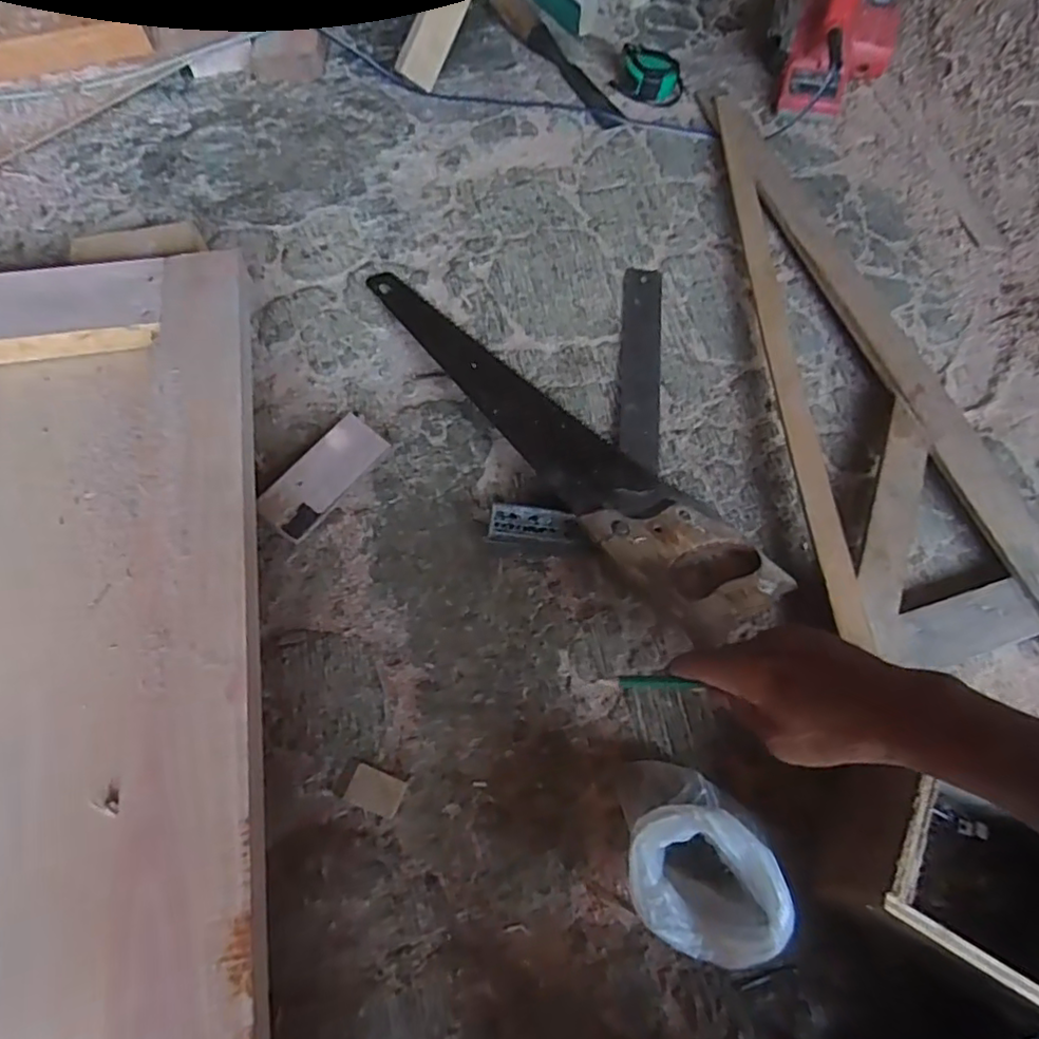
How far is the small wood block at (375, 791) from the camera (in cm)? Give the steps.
Endpoints: (349, 780), (401, 804)
True size ≈ 4.4 cm
Apparent size = √((401 - 349)² + (804 - 780)²) = 57 px
Focal length ≈ 640 px
Depth = focal length × true size / apparent size = 640 × 4.4 / 57 = 49.4 cm
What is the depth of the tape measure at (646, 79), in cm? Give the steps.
Endpoints: (619, 64), (684, 87)
True size ≈ 8.9 cm
Apparent size = √((684 - 619)² + (87 - 64)²) = 69 px
Depth = focal length × true size / apparent size = 640 × 8.9 / 69 = 82.6 cm
